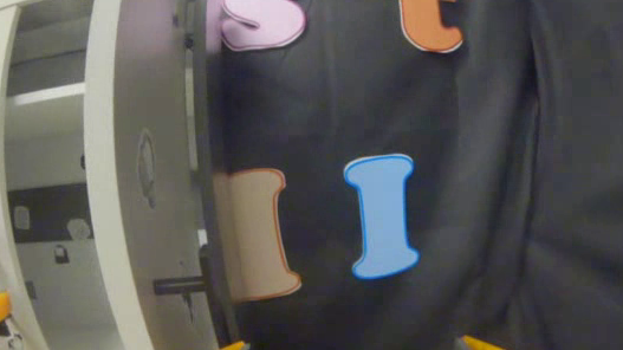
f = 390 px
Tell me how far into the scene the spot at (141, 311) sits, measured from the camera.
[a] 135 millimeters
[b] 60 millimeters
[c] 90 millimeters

a

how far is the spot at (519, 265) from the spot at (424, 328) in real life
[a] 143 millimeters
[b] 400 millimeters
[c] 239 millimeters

c

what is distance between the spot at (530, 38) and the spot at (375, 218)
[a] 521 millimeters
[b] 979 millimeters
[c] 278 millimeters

a

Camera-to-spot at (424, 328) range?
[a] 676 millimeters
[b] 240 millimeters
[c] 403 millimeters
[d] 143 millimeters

a

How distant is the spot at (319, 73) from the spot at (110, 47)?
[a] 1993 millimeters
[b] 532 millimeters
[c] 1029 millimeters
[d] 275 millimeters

b

